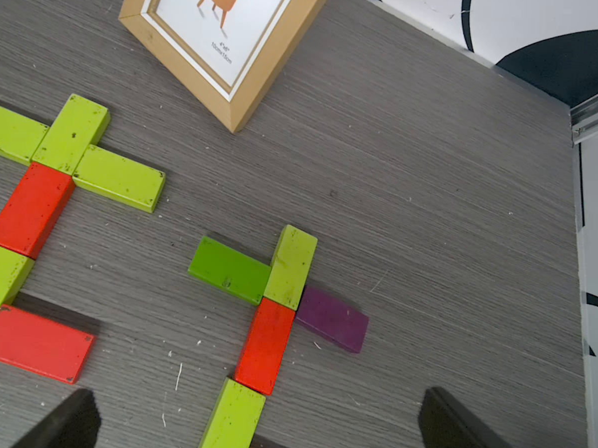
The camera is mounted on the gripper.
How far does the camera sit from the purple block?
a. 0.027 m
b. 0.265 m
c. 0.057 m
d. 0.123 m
b. 0.265 m
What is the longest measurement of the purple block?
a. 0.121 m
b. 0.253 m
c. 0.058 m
c. 0.058 m
